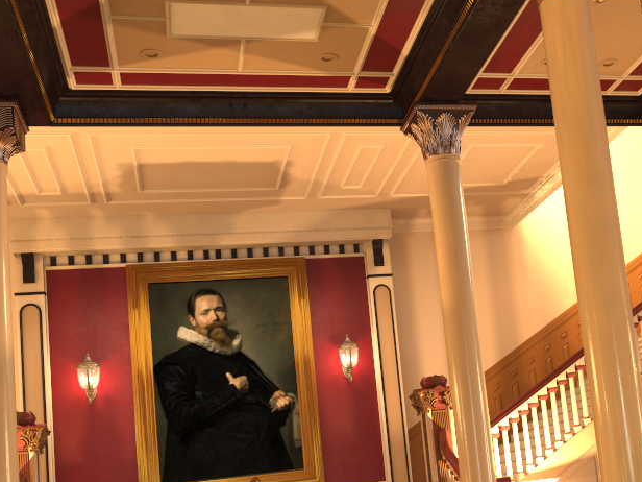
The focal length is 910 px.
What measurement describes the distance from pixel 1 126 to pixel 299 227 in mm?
5656

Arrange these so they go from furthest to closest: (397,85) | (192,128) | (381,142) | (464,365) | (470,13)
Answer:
(381,142) → (192,128) → (397,85) → (464,365) → (470,13)

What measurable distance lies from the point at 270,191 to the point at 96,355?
3312 mm

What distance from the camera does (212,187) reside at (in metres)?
12.5

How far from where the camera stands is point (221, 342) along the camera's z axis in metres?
13.4

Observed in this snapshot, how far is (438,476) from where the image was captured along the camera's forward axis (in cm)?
967

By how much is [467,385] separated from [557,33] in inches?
147

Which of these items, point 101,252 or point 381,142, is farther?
point 101,252

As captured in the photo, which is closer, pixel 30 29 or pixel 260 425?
pixel 30 29

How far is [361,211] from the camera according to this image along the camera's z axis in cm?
1389

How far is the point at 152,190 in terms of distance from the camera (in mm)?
12456

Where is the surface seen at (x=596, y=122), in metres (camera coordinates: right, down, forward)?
(1.84, -0.81, 6.05)

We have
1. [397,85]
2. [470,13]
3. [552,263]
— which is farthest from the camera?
[552,263]

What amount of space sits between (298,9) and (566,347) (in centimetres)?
837

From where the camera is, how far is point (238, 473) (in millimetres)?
12914

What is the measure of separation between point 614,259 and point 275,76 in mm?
4551

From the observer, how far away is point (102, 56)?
874cm

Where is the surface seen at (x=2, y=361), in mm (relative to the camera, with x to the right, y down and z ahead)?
(-2682, 1056, 8229)

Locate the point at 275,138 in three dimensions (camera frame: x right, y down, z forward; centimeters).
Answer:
(-52, -118, 1107)

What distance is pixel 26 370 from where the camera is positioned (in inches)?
507

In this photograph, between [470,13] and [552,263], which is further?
[552,263]

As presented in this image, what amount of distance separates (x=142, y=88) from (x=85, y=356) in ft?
16.8

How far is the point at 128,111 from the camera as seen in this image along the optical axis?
31.0 feet
